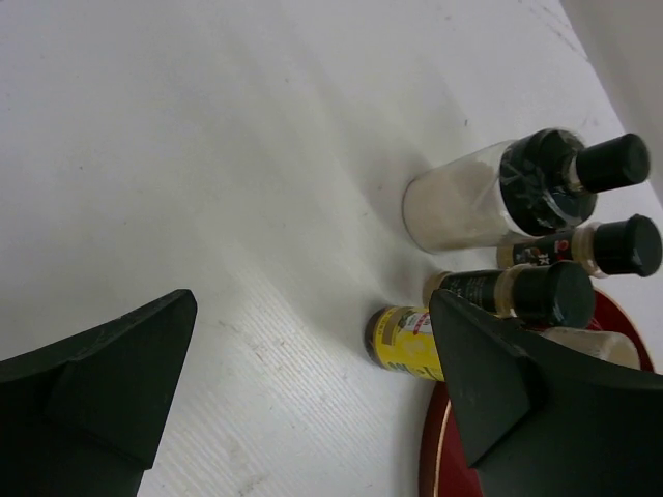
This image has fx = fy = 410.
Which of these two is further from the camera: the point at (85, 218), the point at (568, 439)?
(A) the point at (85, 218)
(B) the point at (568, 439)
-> (A)
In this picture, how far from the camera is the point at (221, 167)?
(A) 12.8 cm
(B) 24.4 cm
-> (B)
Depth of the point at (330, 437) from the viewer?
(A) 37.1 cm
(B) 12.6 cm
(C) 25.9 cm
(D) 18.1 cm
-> (C)
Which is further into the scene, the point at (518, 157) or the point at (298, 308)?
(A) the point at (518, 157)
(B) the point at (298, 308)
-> (B)
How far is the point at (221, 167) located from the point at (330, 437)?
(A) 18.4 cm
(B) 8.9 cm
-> (A)
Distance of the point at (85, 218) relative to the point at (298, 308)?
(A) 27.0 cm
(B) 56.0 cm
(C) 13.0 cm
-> (C)
